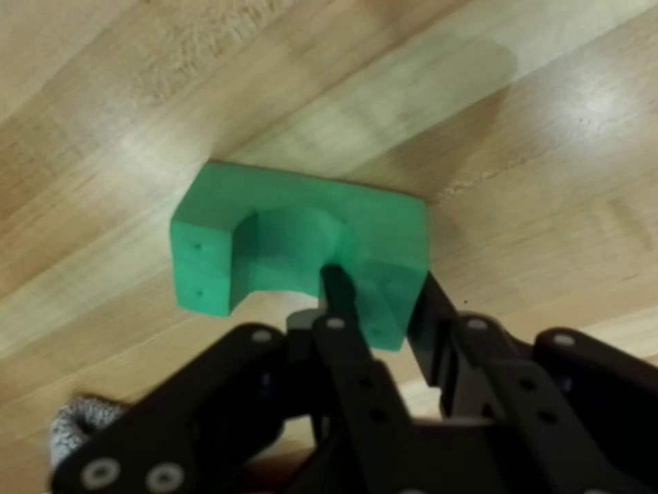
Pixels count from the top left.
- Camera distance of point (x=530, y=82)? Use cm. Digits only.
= 15
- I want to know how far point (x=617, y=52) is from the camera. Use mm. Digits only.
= 145
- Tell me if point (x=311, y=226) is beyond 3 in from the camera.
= yep
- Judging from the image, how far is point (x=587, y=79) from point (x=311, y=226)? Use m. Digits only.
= 0.09
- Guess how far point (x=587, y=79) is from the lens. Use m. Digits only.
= 0.15
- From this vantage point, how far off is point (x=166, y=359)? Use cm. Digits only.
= 24
